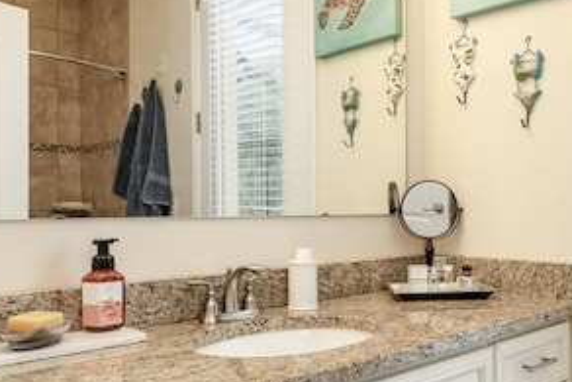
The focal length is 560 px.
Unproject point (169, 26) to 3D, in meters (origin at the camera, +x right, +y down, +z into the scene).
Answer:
(-0.25, -0.38, 1.43)

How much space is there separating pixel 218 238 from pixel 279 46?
22.2 inches

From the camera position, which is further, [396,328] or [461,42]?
[461,42]

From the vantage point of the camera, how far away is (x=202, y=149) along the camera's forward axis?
4.82 feet

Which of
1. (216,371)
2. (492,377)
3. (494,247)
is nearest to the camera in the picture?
(216,371)

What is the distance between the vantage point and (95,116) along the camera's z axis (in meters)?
1.32

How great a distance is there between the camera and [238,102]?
5.08ft

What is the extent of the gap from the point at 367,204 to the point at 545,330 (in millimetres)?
655

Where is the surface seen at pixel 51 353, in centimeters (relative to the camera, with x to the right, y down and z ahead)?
(-38, 28, 106)

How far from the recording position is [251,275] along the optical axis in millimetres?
1425

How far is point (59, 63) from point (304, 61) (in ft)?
2.10

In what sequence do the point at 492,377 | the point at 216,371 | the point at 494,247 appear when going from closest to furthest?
the point at 216,371 < the point at 492,377 < the point at 494,247

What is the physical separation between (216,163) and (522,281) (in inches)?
35.5

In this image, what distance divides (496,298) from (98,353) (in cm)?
99

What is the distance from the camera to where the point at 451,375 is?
107 centimetres

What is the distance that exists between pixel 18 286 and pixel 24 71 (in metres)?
0.42

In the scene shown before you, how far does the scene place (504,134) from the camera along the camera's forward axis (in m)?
1.61

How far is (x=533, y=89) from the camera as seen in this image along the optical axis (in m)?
1.52

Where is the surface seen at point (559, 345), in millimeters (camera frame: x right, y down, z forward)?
(716, 408, 1350)

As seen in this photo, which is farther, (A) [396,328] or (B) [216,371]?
(A) [396,328]

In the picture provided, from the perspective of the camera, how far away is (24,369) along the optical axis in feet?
3.24

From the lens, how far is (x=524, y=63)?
155 centimetres

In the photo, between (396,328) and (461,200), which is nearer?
(396,328)
